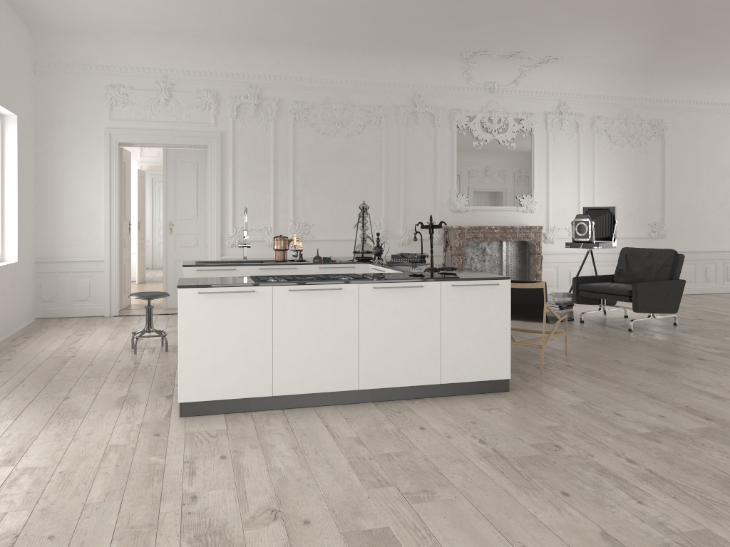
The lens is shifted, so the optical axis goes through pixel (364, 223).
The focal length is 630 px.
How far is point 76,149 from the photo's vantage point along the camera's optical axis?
28.3 feet

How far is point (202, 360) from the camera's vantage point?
13.9 feet

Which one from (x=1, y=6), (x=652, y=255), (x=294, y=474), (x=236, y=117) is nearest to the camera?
(x=294, y=474)

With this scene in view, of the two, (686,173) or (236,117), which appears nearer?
(236,117)

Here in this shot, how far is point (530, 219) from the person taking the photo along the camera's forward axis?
1043 cm

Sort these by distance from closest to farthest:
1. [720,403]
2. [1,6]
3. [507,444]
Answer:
[507,444] → [720,403] → [1,6]

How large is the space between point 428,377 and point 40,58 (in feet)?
23.0

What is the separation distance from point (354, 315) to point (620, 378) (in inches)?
95.0

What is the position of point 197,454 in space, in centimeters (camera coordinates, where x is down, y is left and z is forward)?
(130, 94, 355)

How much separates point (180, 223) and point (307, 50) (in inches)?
126

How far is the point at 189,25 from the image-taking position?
26.5 ft

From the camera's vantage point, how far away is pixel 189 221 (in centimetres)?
956

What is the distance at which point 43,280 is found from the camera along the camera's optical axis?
851cm

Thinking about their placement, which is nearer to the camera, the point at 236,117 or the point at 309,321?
the point at 309,321

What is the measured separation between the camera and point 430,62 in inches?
382

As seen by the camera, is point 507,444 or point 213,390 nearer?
point 507,444

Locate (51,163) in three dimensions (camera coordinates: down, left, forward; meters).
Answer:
(-0.81, 4.25, 8.54)

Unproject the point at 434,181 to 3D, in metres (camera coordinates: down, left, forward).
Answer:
(-0.66, -1.10, 9.99)

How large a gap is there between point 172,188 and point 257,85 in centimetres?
201

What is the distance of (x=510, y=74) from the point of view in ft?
33.4

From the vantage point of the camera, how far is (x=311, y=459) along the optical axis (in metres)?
3.48

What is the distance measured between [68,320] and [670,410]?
7.26 m

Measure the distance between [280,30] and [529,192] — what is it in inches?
190
